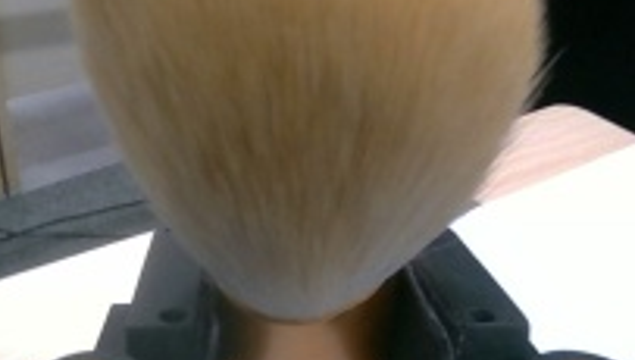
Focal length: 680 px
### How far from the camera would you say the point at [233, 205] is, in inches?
2.6 inches

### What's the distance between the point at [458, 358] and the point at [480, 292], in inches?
0.4 inches

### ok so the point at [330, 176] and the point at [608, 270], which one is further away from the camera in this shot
the point at [608, 270]

